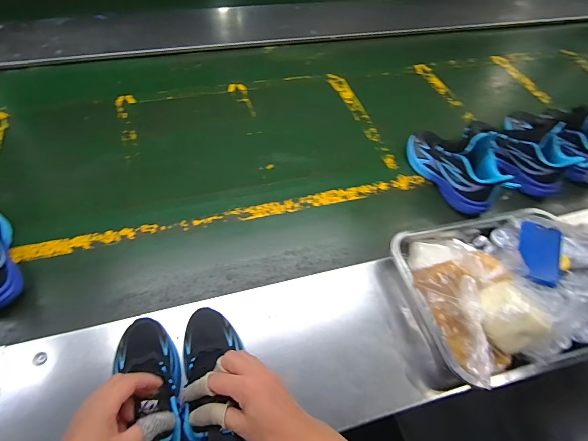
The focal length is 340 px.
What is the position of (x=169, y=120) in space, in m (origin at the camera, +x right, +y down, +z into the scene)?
(-0.323, -0.258, 0.841)

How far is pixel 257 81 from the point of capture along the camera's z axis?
94.9 cm

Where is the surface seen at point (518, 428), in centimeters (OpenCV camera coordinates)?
(53.5, 50.2, 89.6)

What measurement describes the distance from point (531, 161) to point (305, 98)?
1.796ft

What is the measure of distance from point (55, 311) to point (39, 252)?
0.12 m

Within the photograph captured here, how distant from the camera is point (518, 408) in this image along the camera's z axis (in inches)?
35.54

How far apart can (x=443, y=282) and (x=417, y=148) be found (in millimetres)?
379

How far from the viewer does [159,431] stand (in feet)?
1.11

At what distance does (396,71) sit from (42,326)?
112.4 cm

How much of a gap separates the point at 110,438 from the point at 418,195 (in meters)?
0.72

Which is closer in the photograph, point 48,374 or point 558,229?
point 48,374

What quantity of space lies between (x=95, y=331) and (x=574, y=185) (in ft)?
3.54

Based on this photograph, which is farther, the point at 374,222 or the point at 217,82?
the point at 217,82

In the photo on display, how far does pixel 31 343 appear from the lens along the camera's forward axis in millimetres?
481

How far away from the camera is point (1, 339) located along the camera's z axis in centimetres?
48.6

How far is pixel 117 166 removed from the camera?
2.356ft

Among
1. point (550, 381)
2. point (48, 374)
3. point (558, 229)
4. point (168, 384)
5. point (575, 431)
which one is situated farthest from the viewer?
point (550, 381)

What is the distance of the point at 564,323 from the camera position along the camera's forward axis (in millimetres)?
542

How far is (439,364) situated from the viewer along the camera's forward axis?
588mm

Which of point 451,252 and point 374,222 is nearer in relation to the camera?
point 451,252

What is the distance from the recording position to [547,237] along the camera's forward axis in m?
0.66

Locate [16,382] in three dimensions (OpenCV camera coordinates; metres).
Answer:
(-0.404, 0.236, 0.451)

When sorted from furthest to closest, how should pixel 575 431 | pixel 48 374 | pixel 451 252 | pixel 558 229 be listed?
1. pixel 575 431
2. pixel 558 229
3. pixel 451 252
4. pixel 48 374
